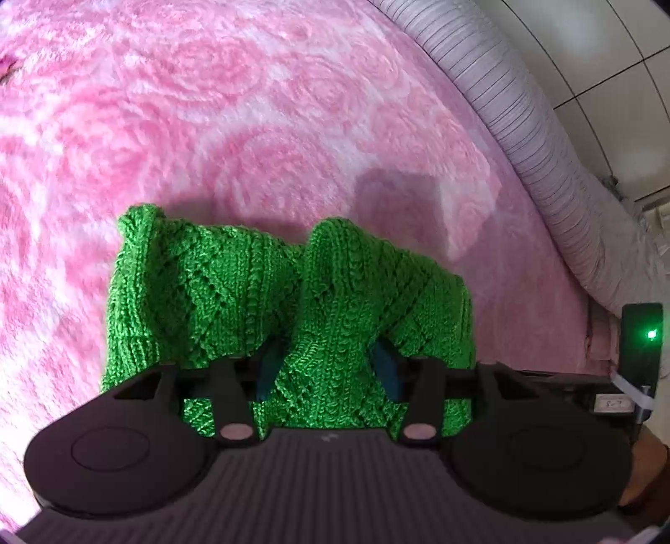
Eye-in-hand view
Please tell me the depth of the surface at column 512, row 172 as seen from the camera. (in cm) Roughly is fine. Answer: Around 50 cm.
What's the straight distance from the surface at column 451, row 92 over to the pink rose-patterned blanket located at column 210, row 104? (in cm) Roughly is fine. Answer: 43 cm or so.
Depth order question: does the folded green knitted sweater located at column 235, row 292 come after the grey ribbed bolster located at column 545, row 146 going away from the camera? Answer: No.
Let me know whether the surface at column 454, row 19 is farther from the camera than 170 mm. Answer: Yes.
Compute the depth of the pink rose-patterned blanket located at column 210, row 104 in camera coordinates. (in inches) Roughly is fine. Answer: Maybe 8 in.
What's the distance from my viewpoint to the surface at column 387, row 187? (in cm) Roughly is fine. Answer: The camera is 28 cm from the surface at column 387, row 187.
